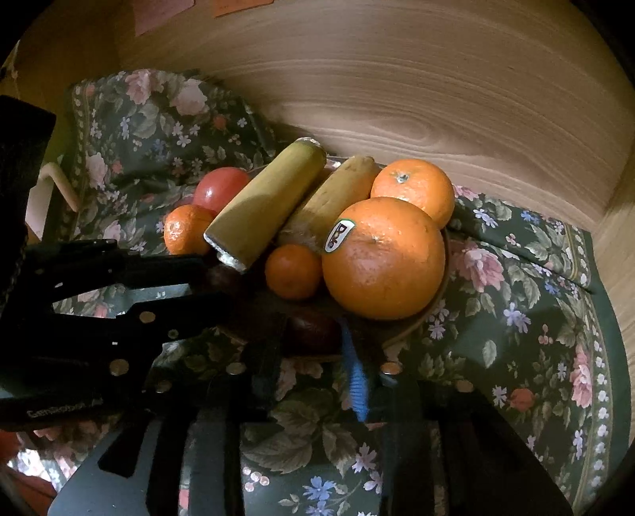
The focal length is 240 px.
- distance between the spot at <353, 106> and the dark brown plate @ <395, 329>: 225 mm
- depth of the dark brown plate @ <395, 329>: 120 mm
- the spot at <353, 106> range from camera: 220 mm
- nearest pick (the dark floral cloth @ <516, 318>, the spot at <175, 160>): the dark floral cloth @ <516, 318>
- depth of the spot at <305, 182>: 156 mm
- estimated 3D distance, the spot at <305, 182> to the dark floral cloth @ <516, 318>: 183 mm
